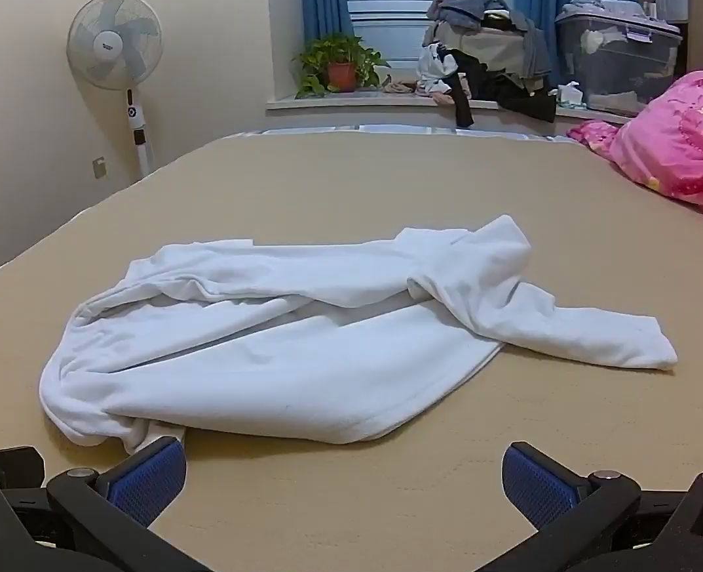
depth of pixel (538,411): 38.6 cm
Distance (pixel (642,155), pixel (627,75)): 117.8 cm
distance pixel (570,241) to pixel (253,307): 49.7 cm
